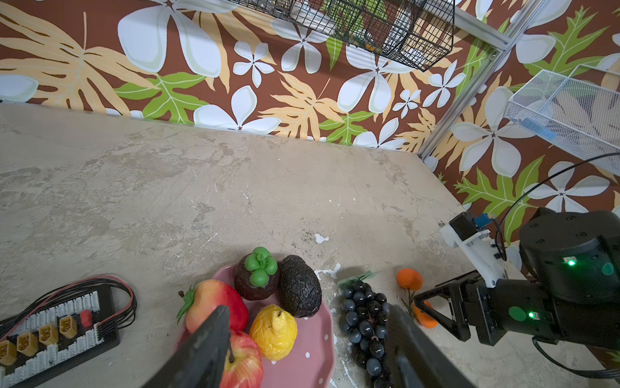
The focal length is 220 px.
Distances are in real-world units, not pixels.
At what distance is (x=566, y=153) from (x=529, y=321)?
561 mm

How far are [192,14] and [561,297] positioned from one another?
67.5 centimetres

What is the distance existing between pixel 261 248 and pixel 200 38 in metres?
0.437

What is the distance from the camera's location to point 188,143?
50.1cm

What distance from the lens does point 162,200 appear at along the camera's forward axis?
386 millimetres

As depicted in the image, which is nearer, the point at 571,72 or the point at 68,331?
the point at 68,331

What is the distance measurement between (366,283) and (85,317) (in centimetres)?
36.1

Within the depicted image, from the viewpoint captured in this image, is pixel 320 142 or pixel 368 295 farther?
pixel 320 142

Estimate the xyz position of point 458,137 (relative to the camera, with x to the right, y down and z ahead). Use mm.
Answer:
(538, -191, 818)

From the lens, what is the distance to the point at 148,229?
0.345 m

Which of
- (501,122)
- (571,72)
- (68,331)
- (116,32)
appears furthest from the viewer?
(501,122)

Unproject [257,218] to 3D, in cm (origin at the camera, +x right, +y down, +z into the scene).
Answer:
(-10.0, 4.3, 42.7)

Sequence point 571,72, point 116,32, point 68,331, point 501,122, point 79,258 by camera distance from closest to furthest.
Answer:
1. point 68,331
2. point 79,258
3. point 116,32
4. point 571,72
5. point 501,122

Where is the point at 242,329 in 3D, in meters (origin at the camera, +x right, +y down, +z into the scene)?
(-0.083, 0.155, 0.276)

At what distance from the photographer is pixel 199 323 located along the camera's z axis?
0.788 ft

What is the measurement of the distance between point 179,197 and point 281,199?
0.192m

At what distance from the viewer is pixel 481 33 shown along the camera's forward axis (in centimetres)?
61.1

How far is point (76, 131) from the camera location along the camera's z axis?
1.379 feet

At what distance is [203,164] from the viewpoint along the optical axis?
1.548 feet

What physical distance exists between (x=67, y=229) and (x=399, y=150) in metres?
0.929

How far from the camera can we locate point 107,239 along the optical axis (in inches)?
12.43

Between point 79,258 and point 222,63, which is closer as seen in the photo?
point 79,258

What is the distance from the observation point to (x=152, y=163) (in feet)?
1.410
